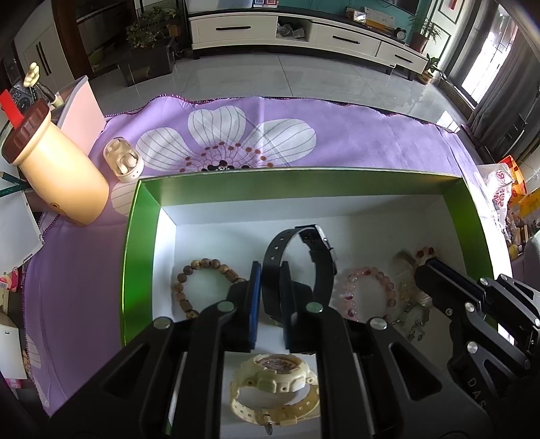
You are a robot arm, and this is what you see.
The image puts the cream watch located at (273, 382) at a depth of 0.092 metres.
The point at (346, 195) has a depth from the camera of 0.152 metres.
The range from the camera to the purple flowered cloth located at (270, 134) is 0.229 metres.
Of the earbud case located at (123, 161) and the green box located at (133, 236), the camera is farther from the earbud case.
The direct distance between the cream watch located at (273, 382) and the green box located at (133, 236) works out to 0.117 metres.
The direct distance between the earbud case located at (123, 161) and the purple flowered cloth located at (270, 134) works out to 0.173 metres.
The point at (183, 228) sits 0.171 metres from the camera.
